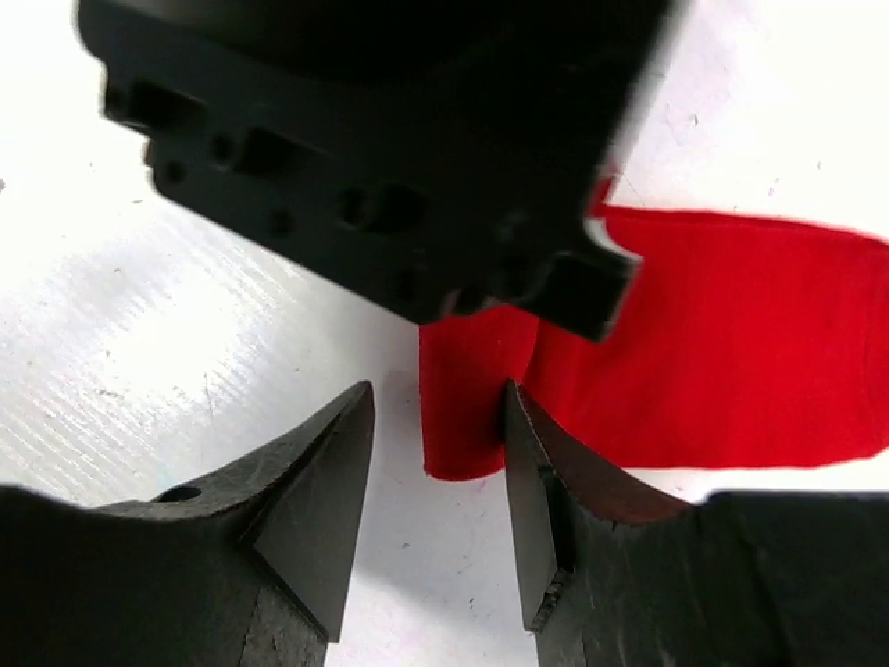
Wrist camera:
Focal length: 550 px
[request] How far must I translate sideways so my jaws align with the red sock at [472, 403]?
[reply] right 0.4 in
